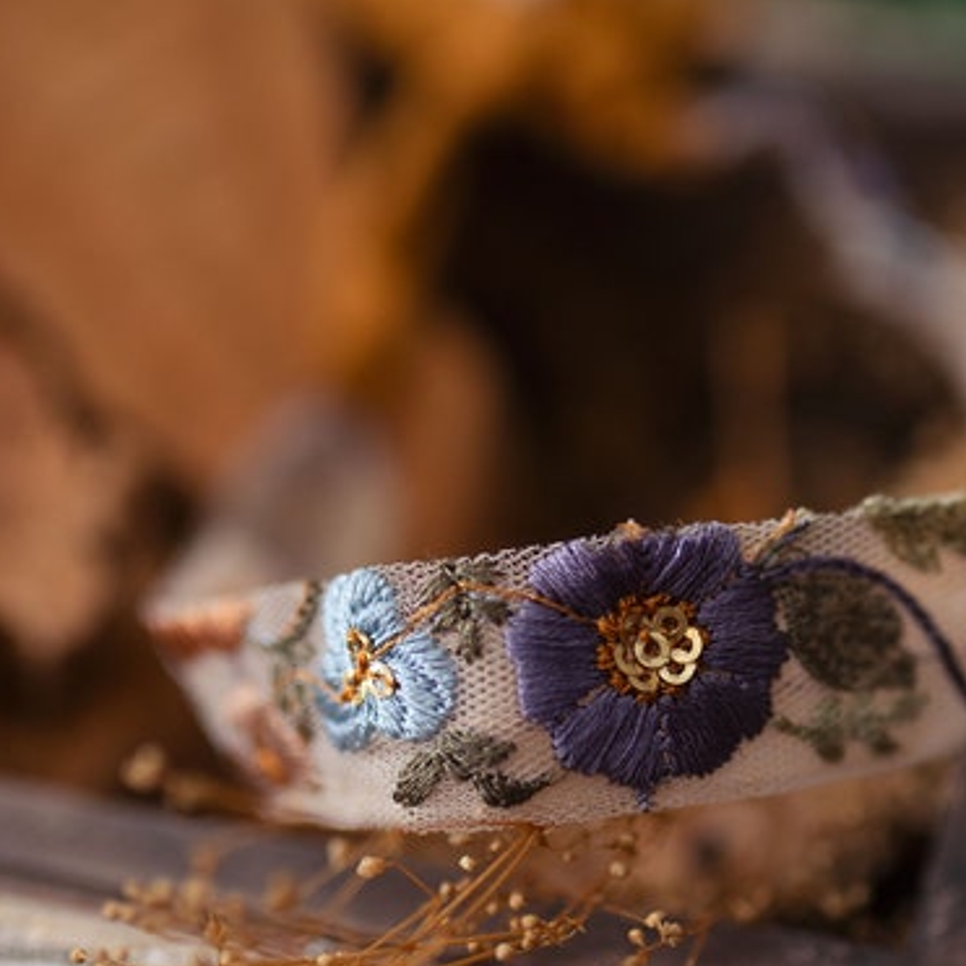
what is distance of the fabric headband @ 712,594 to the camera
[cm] about 30.2 centimetres
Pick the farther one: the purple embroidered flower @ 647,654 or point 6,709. point 6,709
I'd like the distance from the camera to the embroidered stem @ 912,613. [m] about 0.321 metres
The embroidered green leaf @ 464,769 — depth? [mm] about 305 millimetres
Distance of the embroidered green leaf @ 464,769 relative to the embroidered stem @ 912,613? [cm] about 6.1 centimetres
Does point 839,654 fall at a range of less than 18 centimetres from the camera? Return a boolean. false
